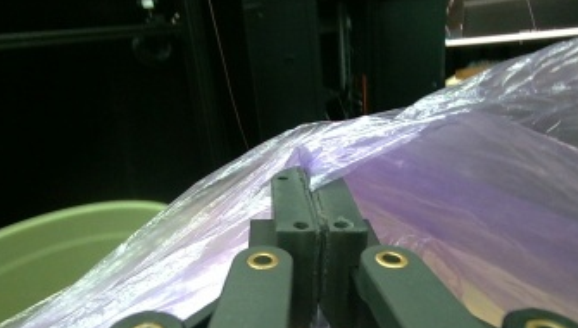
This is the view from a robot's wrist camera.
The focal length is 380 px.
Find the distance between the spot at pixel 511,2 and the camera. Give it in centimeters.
About 153.0 centimeters.

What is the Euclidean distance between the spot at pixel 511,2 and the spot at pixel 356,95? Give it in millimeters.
Estimated: 812 millimeters.

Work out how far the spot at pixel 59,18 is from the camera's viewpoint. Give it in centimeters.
Somewhere near 114.7 centimeters.

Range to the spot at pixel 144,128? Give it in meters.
1.466 meters.

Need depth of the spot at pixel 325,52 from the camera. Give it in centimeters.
198.8 centimeters, roughly.

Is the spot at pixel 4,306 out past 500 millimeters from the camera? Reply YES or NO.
NO.

